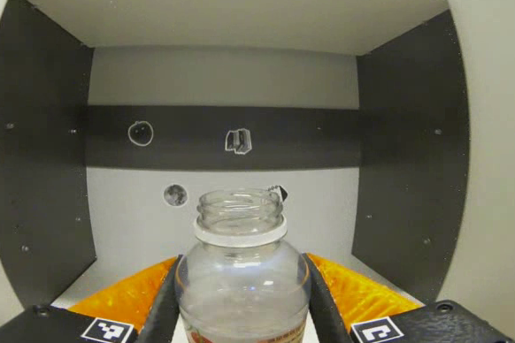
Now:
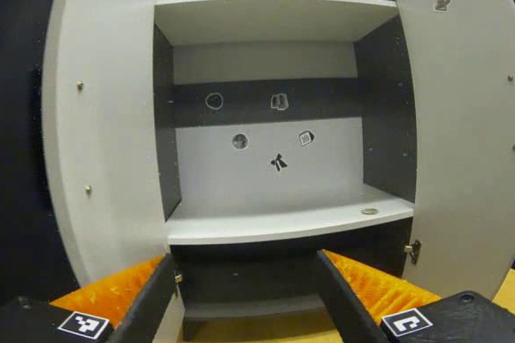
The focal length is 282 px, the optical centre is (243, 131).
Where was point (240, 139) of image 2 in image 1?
[175, 192]
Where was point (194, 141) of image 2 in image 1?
[109, 190]
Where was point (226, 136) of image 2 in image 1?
[155, 186]
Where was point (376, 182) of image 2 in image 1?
[371, 264]
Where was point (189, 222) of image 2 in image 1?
hidden
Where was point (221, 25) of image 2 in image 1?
[146, 13]
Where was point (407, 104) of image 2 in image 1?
[449, 168]
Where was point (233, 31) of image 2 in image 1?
[170, 26]
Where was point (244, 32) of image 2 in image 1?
[189, 28]
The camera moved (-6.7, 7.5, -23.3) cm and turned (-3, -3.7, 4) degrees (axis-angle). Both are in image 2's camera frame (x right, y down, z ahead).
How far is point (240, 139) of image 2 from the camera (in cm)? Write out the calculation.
Match in image 1: (175, 192)
Lens distortion: too large to triangulate
Estimated depth ≈ 66.7 cm
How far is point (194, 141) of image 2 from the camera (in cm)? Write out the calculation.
Match in image 1: (109, 190)
Lens distortion: too large to triangulate
Estimated depth ≈ 66.2 cm
